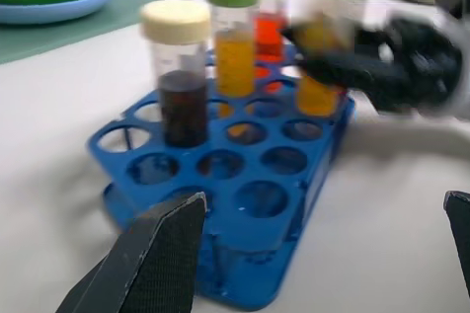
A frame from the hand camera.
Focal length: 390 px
Prompt: Horizontal position check: is the cream cap at (171, 22) right or left of the blue rack at (262, 166) in the image?
Response: left

Prompt: If the robot picked up the cream cap at (171, 22) and carried it over to the blue rack at (262, 166), would it move up or down in the image?
Response: down

Prompt: Does the cream cap at (171, 22) have a width smaller than 0.5 in?
Response: no

